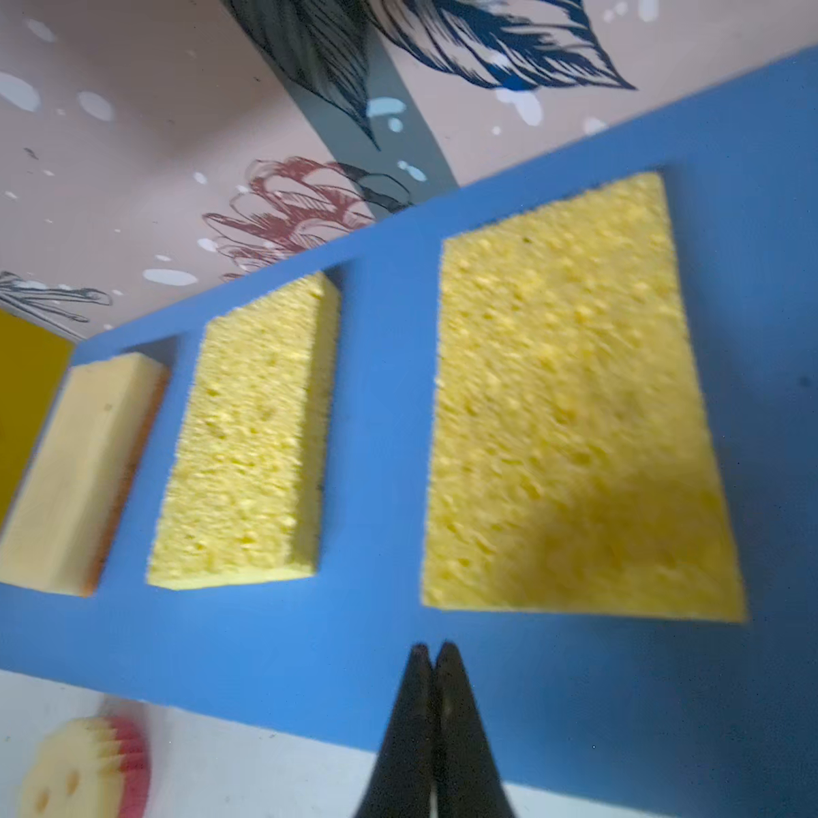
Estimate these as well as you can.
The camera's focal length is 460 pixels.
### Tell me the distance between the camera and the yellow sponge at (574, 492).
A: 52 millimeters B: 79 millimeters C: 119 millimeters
C

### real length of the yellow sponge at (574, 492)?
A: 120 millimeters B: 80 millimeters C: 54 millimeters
A

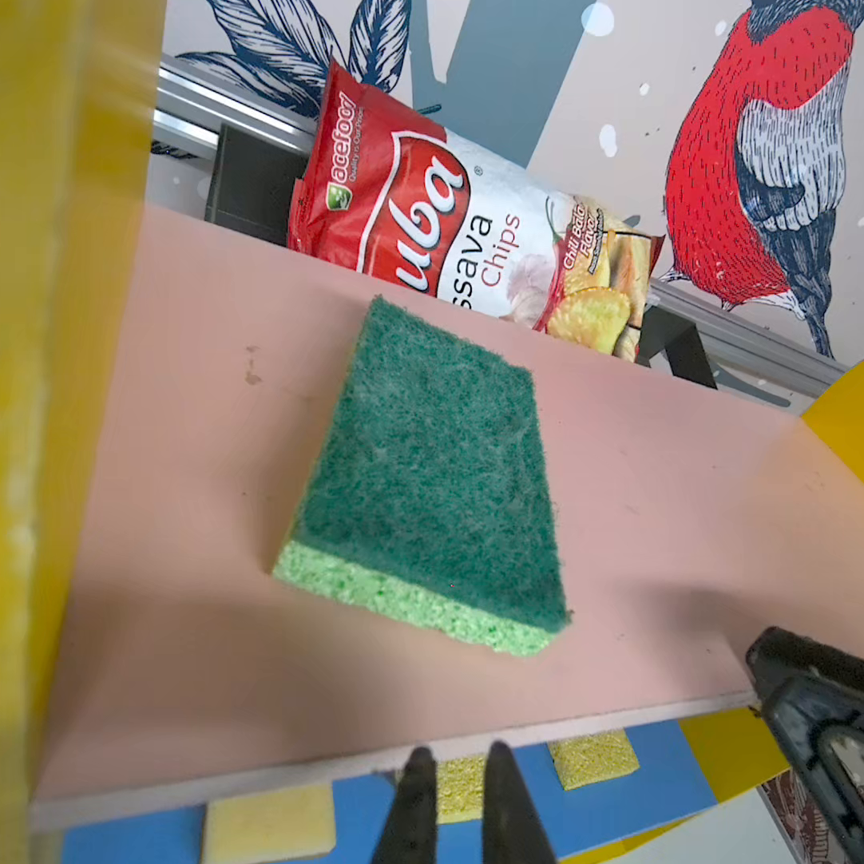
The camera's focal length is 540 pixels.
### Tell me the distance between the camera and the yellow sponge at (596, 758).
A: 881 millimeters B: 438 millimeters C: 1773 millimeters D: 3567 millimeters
B

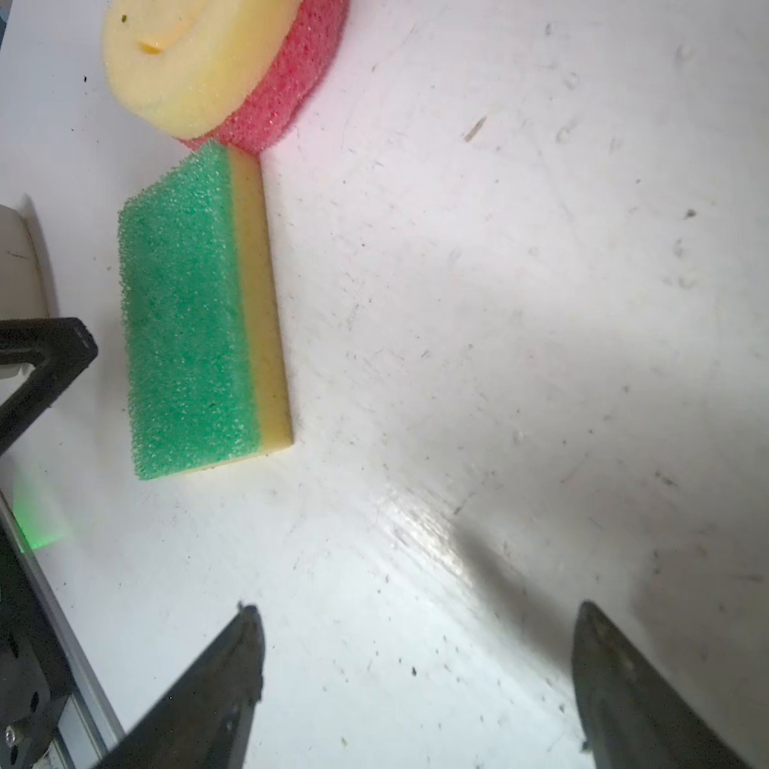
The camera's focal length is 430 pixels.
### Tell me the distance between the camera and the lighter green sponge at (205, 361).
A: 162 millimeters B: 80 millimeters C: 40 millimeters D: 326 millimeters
A

